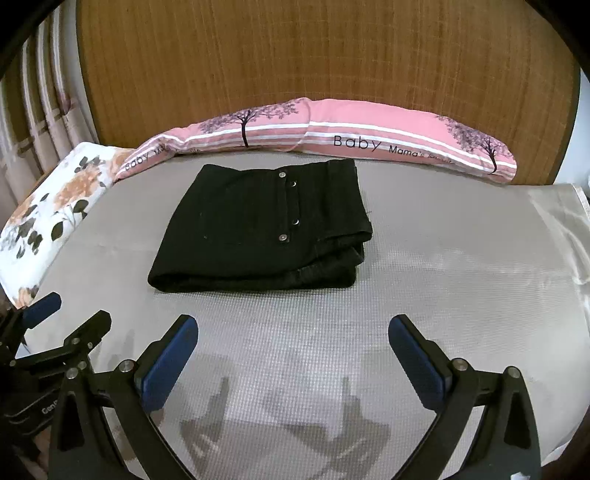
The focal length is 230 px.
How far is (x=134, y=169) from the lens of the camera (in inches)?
19.18

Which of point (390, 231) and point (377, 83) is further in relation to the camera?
point (377, 83)

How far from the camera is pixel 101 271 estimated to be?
0.28 metres

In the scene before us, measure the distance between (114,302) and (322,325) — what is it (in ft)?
0.94

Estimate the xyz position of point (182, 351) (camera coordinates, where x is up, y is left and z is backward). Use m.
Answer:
(-0.047, 0.053, -0.092)

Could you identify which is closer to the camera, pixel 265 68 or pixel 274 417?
pixel 274 417

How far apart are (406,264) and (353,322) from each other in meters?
0.11

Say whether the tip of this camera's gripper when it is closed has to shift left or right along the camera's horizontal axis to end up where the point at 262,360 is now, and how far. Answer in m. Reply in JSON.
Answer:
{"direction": "left", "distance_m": 0.032}

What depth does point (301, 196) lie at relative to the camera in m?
0.29

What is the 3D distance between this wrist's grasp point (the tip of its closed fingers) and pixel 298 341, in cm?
9.9

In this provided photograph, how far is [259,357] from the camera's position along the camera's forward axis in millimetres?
204

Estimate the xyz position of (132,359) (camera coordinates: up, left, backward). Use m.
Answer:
(-0.126, 0.190, -0.198)

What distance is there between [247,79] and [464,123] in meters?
0.62

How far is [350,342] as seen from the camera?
209 millimetres

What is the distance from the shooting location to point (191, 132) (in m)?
0.46

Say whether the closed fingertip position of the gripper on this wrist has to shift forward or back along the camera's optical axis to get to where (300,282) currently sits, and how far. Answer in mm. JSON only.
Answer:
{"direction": "forward", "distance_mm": 100}

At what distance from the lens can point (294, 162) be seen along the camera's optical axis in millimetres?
435

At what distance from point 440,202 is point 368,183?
13.9 cm

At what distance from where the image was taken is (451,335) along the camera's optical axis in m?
0.20

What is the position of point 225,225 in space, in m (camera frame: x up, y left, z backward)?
(0.034, 0.088, -0.285)

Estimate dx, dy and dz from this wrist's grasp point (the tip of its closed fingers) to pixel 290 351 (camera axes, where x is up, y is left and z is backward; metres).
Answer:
(-0.060, 0.004, -0.079)

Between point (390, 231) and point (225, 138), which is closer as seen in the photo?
point (390, 231)

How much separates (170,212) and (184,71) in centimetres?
50.4

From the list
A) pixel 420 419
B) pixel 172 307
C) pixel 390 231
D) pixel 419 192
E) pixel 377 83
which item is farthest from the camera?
pixel 377 83

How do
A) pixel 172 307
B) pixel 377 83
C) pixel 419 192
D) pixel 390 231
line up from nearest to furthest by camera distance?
pixel 172 307
pixel 390 231
pixel 419 192
pixel 377 83

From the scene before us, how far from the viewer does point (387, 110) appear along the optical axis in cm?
39.1

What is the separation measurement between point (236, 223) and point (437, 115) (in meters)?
0.52
